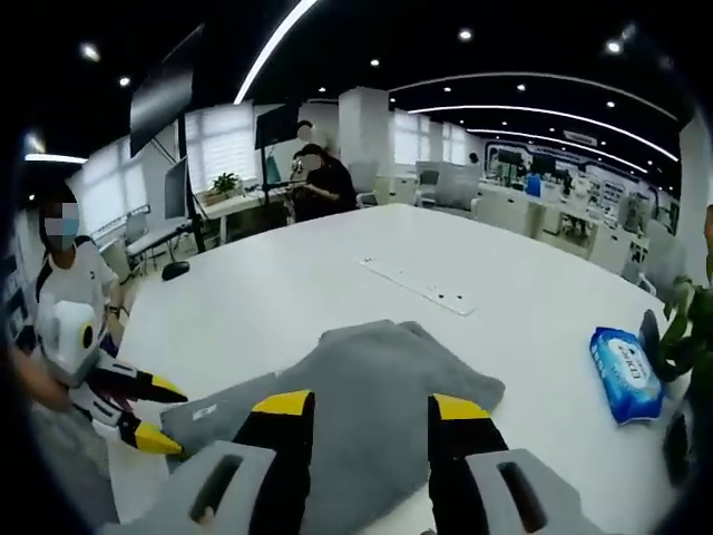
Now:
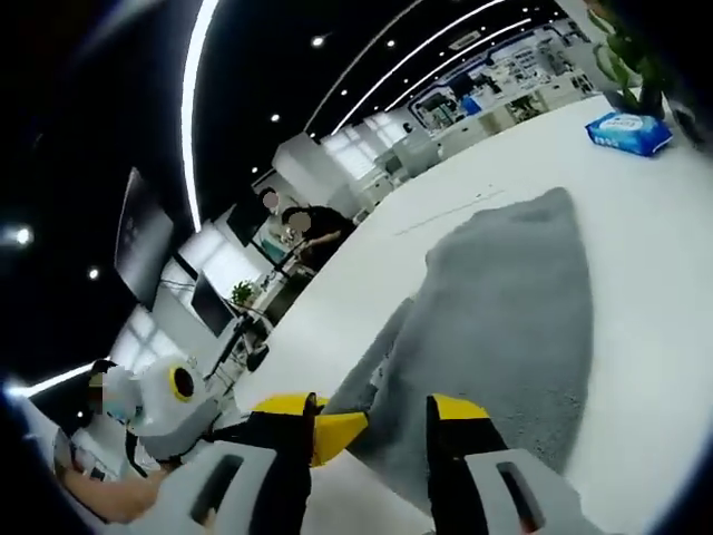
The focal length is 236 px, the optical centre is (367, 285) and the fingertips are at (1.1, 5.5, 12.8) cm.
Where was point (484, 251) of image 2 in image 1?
[360, 381]
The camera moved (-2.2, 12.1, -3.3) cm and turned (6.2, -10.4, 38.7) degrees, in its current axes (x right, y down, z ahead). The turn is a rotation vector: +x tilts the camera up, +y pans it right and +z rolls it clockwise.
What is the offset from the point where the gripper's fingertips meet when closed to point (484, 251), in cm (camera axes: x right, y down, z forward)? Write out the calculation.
Same point in image 1: (360, 381)
Lens distortion: too large to triangulate
Estimated depth ≈ 22.2 cm
Right of the camera ≈ 12.1 cm
Down from the camera ≈ -3.6 cm
From the fingertips = (right, down, depth) − fingertips = (12.1, -3.6, 22.2) − (1.1, 5.5, 12.8) = (11.0, -9.1, 9.4) cm
If I closed now, would that point be between the fingertips? no
